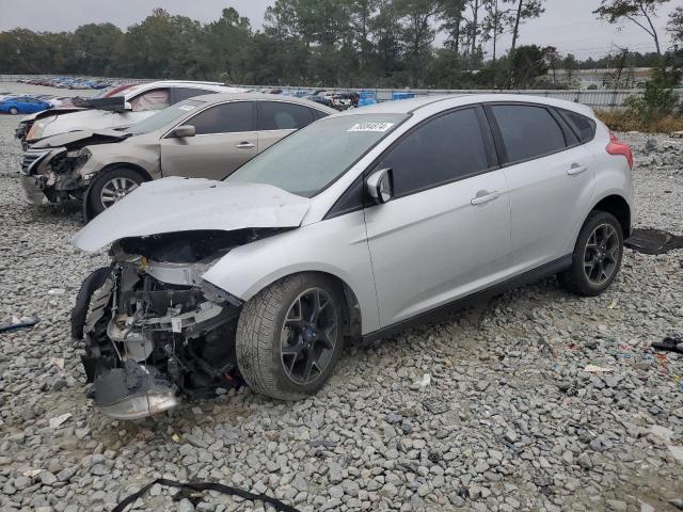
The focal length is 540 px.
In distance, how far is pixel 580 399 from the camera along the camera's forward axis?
3.26m

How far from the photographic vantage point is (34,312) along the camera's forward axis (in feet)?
15.2

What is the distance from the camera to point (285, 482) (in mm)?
2654

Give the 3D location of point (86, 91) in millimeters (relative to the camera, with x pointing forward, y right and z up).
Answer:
(61219, -28975, 18770)

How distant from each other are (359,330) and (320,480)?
3.14 feet

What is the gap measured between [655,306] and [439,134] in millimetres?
2457

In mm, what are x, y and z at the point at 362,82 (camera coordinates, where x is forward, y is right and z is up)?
(65438, 2532, 21103)

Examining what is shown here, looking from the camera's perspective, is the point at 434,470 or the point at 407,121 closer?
the point at 434,470

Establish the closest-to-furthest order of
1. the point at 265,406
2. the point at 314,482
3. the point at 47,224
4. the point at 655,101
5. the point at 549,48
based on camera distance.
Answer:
the point at 314,482 < the point at 265,406 < the point at 47,224 < the point at 655,101 < the point at 549,48

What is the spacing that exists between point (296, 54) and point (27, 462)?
79.3 meters

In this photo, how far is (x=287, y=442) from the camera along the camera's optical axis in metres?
2.95

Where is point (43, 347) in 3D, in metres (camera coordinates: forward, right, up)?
(4.02, -2.23, -0.68)

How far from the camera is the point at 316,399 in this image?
130 inches

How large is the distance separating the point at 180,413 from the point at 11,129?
972 inches

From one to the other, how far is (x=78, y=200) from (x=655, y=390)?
7152 mm

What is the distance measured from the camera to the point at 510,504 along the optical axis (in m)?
2.48

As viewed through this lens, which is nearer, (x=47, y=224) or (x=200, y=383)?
(x=200, y=383)

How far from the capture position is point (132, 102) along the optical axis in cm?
1080

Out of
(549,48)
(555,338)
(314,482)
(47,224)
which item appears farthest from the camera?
(549,48)

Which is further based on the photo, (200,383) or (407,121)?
(407,121)

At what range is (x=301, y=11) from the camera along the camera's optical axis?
79.6 metres

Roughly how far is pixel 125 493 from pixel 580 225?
3753 mm

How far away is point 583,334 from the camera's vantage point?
13.4 ft
